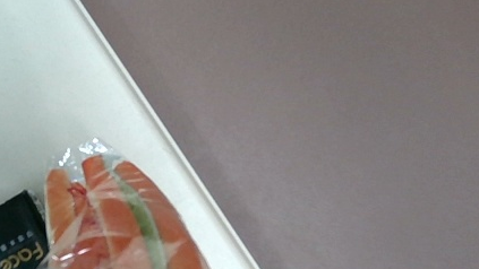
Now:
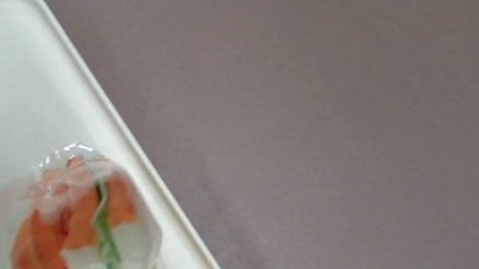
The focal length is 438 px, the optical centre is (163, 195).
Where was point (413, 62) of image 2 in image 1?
out of view
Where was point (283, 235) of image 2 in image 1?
[243, 142]
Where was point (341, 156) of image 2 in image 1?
[291, 78]
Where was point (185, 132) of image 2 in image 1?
[164, 61]
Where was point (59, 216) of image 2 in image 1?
moved
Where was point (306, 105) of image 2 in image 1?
[263, 37]
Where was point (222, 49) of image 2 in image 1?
out of view
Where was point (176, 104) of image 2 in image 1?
[157, 38]
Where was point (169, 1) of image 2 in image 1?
out of view
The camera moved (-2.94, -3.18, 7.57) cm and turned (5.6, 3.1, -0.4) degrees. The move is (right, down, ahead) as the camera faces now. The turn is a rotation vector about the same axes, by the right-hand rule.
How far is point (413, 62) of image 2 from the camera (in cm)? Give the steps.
Match in image 1: out of view, so can't triangulate
Estimated depth ≈ 27.5 cm
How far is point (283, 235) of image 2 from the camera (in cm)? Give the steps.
Match in image 1: (243, 142)
Lens distortion: small
Corrected for the turn = (243, 142) rotated by (-5.6, -3.1, 0.4) degrees = (218, 186)
Disparity in x = 218 − 283 = -65 px
Pixels from centre = 218 − 163 = 55 px
Depth = (focal length × move right − pixels from centre × move ahead) ÷ disparity = (438 × (-2.94) − 55 × 7.57) ÷ (-65) = (-1287.72 − 416.35) ÷ (-65) = -1704.07 ÷ (-65) = 26.2 cm
